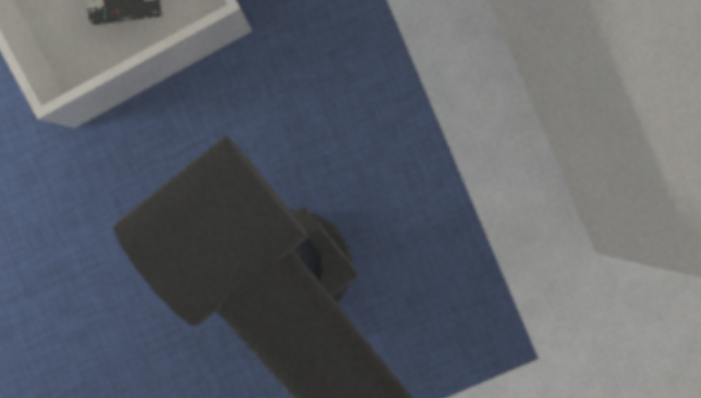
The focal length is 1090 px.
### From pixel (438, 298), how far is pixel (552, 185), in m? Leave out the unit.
0.82

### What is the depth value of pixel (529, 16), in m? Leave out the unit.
1.87

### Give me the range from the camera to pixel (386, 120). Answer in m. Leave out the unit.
1.39

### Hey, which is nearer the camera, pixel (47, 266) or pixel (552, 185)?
pixel (47, 266)

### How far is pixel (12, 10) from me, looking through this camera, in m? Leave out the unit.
1.35

